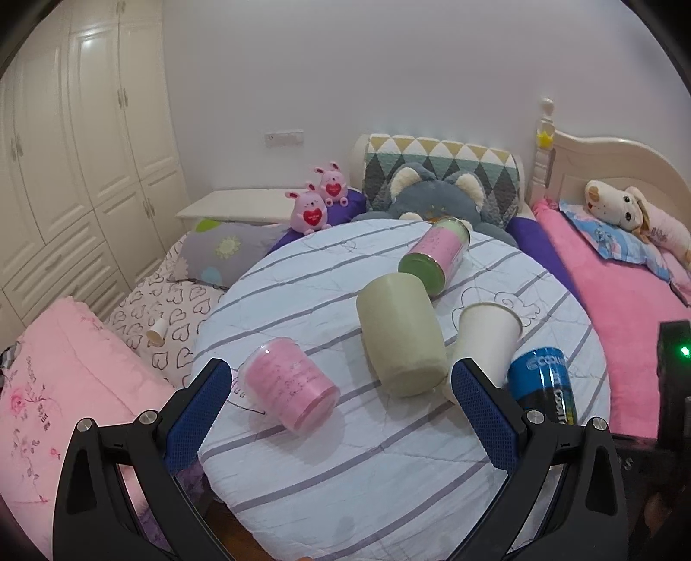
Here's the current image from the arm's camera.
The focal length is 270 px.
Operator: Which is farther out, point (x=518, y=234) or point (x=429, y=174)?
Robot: Point (x=429, y=174) is the farther one.
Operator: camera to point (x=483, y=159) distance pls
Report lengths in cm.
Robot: Depth: 88.9 cm.
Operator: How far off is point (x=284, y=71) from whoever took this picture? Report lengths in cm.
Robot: It's roughly 102.0 cm from the lens.
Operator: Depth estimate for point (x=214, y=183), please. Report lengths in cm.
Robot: I'd estimate 162.1 cm.
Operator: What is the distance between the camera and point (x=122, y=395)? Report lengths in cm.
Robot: Depth: 43.2 cm.
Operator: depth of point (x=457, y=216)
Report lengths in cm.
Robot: Estimated at 85.5 cm.
